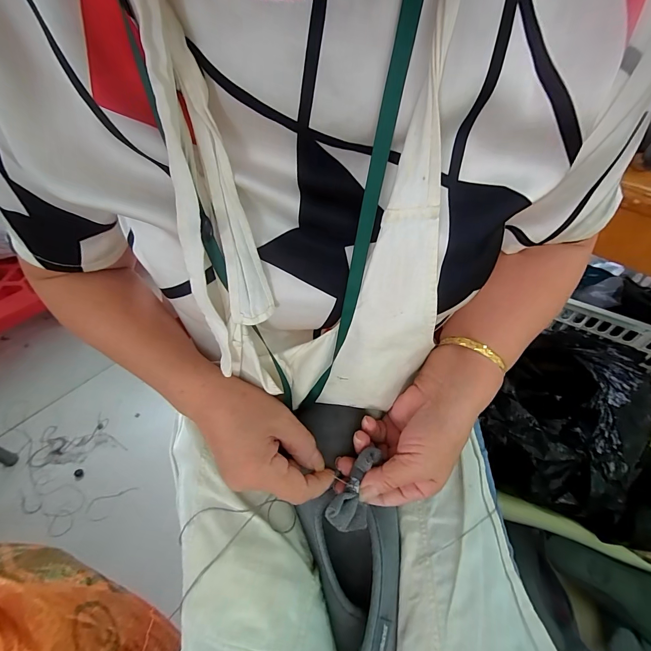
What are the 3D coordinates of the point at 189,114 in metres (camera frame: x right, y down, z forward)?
(-0.061, -0.095, 0.150)

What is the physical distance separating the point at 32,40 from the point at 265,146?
108 mm

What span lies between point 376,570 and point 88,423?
849 mm

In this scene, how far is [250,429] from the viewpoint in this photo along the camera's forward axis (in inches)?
10.23

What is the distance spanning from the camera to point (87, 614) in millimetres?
390

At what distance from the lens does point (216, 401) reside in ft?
0.88

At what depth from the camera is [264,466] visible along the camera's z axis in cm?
25.1

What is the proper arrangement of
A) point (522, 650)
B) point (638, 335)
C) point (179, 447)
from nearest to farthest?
point (522, 650) → point (179, 447) → point (638, 335)

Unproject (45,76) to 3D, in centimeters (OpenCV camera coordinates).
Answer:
(-13.0, -11.6, 15.6)

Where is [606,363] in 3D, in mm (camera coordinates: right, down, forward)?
(503, 68, 600)

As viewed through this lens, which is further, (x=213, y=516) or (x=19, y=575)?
(x=19, y=575)

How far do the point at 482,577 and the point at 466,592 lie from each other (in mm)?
19

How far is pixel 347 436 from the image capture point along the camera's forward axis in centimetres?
31.5

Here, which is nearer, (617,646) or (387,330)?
(387,330)

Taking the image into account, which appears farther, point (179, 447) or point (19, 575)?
point (19, 575)

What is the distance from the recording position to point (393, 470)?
274 mm

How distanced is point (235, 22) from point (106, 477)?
0.92 m

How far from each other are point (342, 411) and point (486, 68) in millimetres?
267

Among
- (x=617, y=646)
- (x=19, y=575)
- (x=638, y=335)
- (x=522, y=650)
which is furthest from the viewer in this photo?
(x=638, y=335)

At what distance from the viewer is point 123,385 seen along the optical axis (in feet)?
2.98

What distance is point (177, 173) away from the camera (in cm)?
15.6

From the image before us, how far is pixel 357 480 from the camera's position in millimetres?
291

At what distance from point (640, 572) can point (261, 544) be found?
735mm
